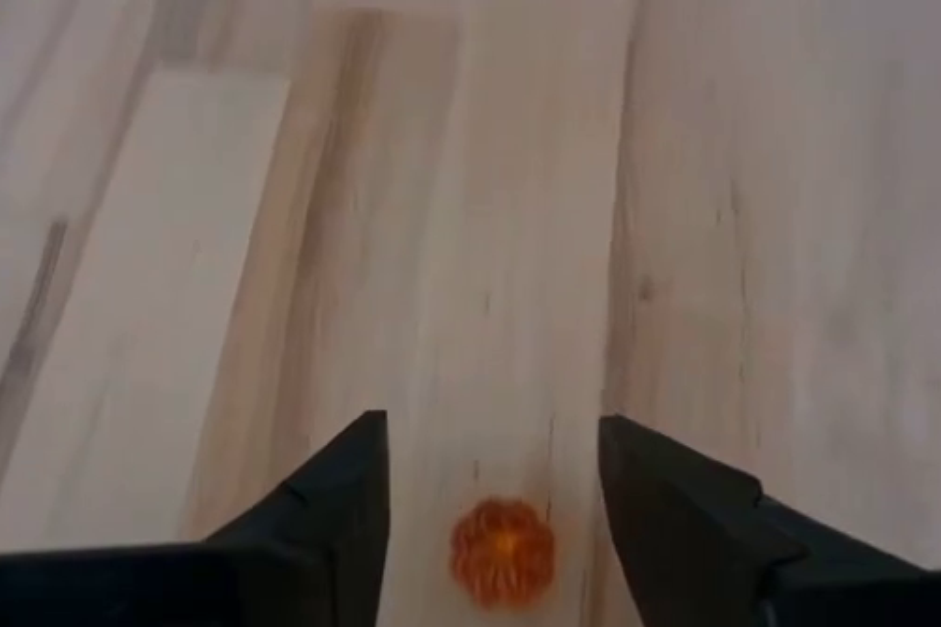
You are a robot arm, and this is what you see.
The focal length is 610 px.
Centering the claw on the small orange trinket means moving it 0.1 inches to the left and 1.3 inches down.
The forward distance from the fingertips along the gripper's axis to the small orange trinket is 0.5 inches.
